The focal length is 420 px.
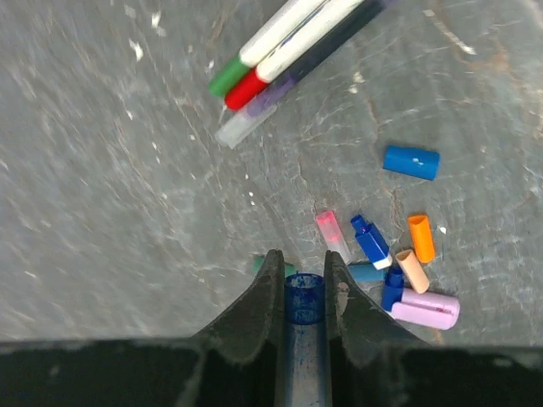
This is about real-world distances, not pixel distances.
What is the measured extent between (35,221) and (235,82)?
0.251 m

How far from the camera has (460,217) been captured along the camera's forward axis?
0.824 feet

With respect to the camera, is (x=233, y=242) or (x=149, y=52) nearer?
(x=149, y=52)

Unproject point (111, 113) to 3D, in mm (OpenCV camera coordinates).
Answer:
(-112, -64, 306)

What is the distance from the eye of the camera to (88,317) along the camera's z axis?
0.437 m

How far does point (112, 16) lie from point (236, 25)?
0.274 ft

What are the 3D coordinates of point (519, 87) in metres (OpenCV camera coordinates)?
(0.130, -0.061, 0.206)

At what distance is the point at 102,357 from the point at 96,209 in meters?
0.347

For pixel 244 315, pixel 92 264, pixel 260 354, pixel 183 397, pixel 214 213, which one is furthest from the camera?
pixel 92 264

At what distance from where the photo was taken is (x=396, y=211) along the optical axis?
26.5cm

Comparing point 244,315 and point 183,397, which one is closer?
point 183,397

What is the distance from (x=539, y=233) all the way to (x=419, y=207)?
7.4 cm

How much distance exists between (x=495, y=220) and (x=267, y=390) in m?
0.226

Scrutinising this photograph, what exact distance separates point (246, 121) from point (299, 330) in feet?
0.563

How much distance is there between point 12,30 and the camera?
11.82 inches

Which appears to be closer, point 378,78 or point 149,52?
point 378,78

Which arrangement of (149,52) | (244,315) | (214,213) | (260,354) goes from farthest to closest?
(214,213) → (149,52) → (244,315) → (260,354)

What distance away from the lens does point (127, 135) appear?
31.0cm

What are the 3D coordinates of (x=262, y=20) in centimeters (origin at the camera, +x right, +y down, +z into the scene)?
(-0.5, -10.4, 23.8)

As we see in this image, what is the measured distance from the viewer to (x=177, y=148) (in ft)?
0.986

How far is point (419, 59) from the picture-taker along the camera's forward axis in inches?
8.58

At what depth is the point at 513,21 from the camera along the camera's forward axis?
0.637 feet

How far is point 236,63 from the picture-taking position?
0.802 feet
